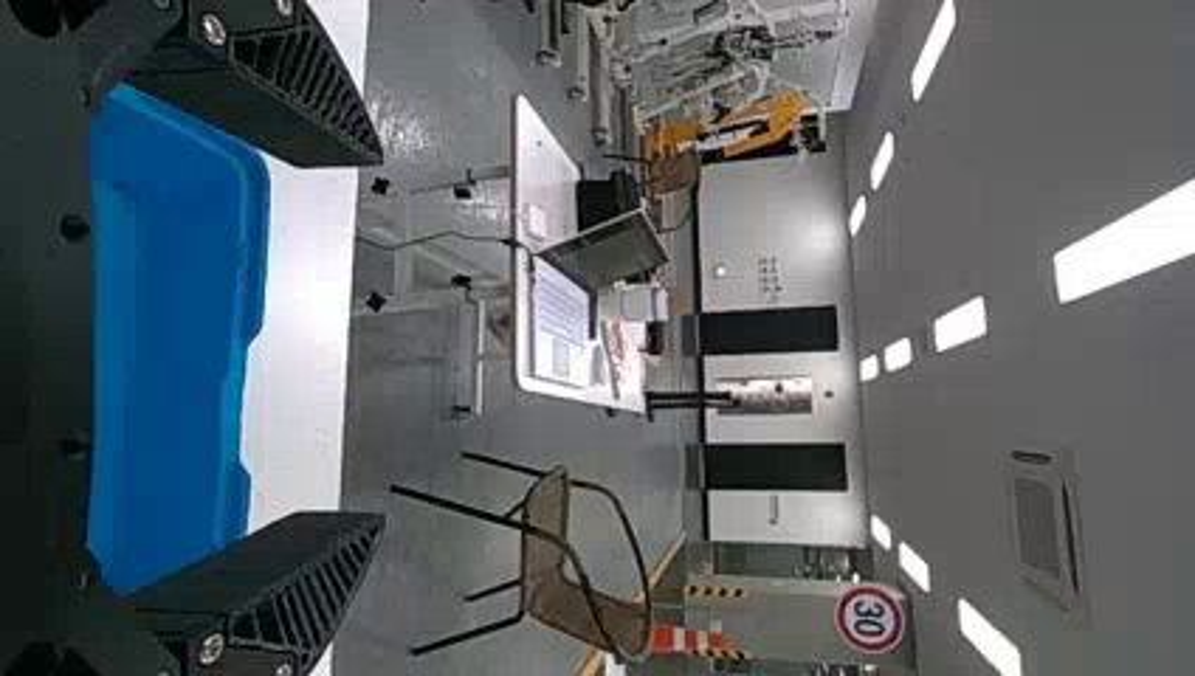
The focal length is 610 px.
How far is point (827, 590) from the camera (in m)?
7.311
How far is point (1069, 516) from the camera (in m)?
3.257
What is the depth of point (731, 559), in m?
8.974
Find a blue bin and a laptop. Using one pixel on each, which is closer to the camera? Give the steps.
Blue bin: pixel (181, 190), depth ≈ 37.7 cm
Laptop: pixel (613, 252), depth ≈ 132.1 cm
Depths: 37.7 < 132.1
Closer to the camera: blue bin
